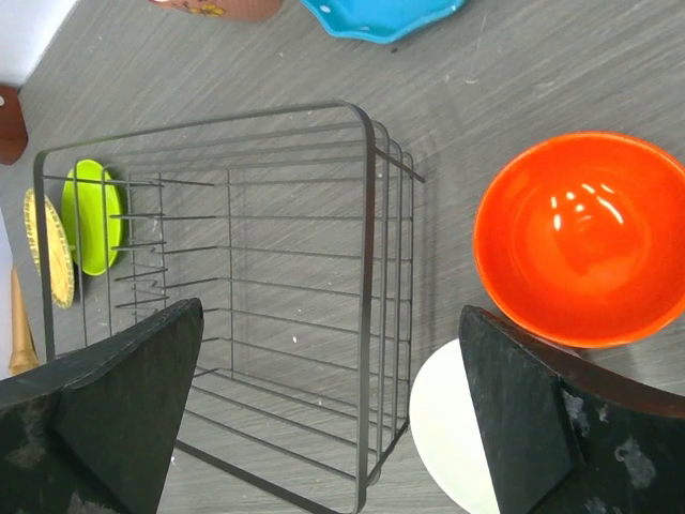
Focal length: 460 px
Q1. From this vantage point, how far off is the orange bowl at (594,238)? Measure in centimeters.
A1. 26.3 cm

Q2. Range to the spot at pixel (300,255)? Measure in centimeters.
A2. 42.3 cm

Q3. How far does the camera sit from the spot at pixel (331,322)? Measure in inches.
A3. 16.1 in

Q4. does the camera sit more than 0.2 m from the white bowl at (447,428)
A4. yes

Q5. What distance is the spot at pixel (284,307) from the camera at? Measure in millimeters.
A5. 439 mm

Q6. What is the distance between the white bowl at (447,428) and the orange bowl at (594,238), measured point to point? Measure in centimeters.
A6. 14.8 cm

